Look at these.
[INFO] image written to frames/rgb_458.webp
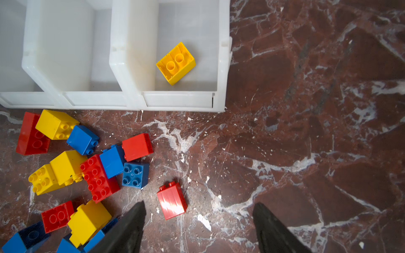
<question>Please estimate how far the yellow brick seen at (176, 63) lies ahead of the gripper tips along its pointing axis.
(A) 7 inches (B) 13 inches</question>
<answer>A</answer>
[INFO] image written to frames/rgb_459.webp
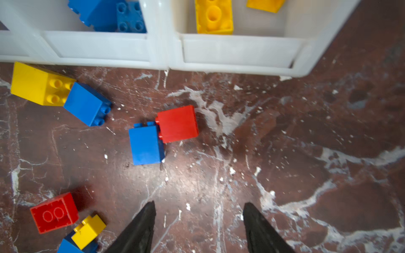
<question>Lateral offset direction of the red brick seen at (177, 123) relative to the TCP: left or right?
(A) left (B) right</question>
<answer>A</answer>
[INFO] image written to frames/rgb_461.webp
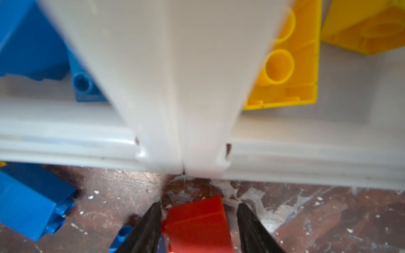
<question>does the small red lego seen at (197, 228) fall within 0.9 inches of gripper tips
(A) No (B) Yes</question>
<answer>B</answer>
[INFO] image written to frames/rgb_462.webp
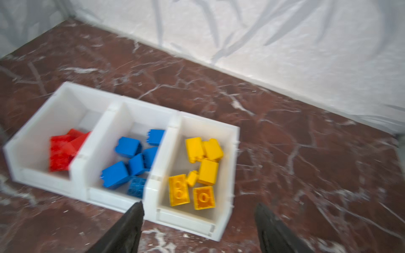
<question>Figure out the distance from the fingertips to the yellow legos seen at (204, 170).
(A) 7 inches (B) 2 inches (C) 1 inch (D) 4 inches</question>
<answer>A</answer>
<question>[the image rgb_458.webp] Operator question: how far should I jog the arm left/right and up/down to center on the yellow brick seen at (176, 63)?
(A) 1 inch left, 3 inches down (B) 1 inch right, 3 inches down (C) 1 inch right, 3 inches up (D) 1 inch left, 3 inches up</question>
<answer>D</answer>
